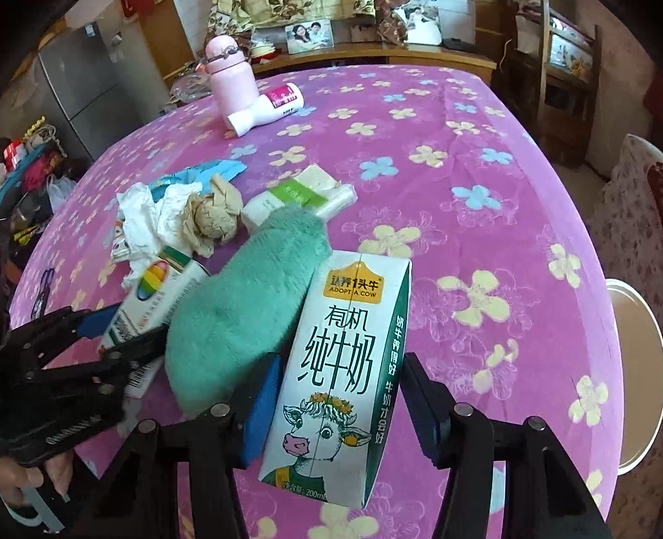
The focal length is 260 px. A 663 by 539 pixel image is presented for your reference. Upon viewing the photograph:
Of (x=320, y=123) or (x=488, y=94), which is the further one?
(x=488, y=94)

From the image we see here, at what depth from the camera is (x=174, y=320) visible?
0.117m

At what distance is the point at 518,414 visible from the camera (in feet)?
0.334

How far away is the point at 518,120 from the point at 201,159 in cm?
144.1

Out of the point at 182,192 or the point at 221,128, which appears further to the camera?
the point at 221,128

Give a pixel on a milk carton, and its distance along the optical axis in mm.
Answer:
(346, 315), 109 mm

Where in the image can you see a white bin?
(643, 374)

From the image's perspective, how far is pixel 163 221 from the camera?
7.28 inches

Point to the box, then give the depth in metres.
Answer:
(173,284), 0.147 metres

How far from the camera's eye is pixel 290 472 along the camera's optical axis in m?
0.076

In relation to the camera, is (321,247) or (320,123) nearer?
(321,247)

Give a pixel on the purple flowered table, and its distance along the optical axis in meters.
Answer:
[460,141], 0.251 meters

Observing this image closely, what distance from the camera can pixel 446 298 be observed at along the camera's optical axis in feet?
0.496

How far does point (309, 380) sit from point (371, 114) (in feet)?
1.127

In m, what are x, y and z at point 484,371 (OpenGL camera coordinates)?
(0.087, -0.056, -0.122)

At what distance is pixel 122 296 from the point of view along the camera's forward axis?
0.205 meters

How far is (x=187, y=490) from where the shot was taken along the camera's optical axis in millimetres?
103

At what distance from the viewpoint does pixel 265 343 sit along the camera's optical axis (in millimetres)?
113

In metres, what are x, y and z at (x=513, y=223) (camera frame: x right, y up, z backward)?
(0.149, 0.042, -0.176)

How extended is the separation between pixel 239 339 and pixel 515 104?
5.419 feet

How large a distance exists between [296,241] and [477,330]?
0.116 m
